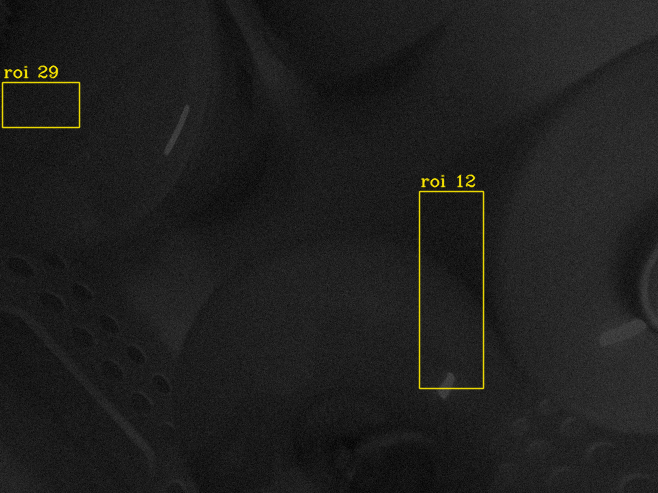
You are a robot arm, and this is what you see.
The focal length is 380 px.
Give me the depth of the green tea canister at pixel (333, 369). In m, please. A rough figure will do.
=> 0.08 m
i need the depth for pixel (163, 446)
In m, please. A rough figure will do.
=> 0.14 m
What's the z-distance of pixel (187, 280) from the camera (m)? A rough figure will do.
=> 0.17 m
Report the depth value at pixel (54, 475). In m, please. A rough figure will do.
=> 0.10 m
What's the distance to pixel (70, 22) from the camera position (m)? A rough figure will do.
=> 0.08 m
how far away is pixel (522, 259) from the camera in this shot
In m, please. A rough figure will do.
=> 0.08 m
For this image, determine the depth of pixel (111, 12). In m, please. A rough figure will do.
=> 0.08 m
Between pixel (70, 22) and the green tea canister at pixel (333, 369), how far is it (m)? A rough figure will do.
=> 0.08 m
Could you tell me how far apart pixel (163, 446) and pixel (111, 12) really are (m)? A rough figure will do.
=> 0.13 m
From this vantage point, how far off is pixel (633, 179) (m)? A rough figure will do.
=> 0.07 m
